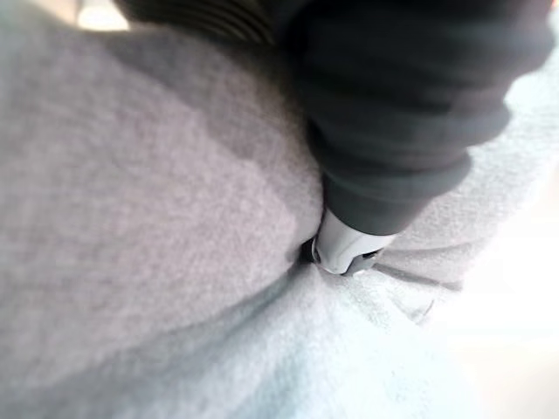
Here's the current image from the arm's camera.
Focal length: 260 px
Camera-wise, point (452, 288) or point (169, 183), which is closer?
Point (169, 183)

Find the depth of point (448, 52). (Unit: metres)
Around 0.039 meters

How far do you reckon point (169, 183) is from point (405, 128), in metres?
Around 0.051 meters

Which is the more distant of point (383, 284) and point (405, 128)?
Point (383, 284)

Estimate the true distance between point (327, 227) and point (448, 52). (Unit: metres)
Around 0.045 meters

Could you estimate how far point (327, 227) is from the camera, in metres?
Around 0.073 meters

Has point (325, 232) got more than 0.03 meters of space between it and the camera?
Yes

